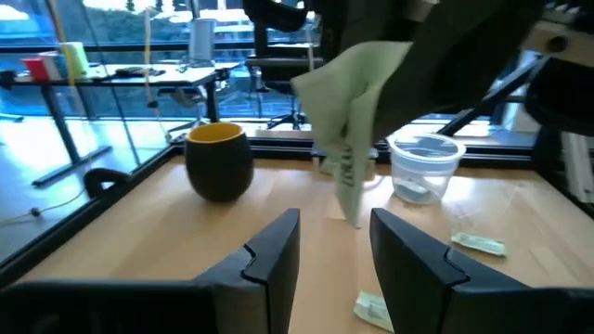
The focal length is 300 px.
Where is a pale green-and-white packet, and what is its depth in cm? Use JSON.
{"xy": [337, 89], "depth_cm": 8.2}
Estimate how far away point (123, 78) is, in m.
1.845
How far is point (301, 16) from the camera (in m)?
0.163
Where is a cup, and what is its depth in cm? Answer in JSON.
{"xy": [219, 160], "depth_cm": 43.0}
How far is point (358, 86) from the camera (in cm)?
8.4
